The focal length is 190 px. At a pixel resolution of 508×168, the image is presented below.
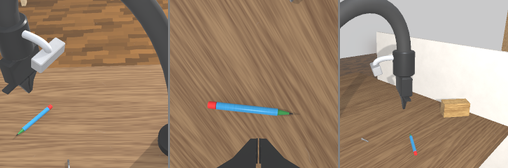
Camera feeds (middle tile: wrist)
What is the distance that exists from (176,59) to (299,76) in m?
0.16

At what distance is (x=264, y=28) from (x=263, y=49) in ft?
0.08

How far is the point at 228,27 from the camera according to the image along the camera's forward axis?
236 millimetres

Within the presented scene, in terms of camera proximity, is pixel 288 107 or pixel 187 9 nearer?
pixel 187 9

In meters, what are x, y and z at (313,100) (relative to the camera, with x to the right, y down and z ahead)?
(0.082, 0.023, 0.257)

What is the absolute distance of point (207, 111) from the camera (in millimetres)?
268

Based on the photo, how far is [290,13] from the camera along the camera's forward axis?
0.23 m

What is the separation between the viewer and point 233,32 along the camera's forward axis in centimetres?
23.7

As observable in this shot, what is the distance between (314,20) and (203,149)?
0.783ft

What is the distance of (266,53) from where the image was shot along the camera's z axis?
0.24m

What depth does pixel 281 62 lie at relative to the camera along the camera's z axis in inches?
9.63

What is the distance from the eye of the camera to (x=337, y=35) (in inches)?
9.14

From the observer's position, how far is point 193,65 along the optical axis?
25.1 cm

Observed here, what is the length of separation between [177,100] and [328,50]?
21.4 centimetres

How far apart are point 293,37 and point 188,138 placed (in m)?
0.21

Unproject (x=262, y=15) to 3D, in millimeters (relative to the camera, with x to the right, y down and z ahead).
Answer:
(10, -83, 230)

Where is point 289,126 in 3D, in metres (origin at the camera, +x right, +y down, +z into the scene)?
(0.051, 0.062, 0.269)

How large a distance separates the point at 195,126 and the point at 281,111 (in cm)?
12.7

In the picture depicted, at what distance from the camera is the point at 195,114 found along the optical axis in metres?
0.27
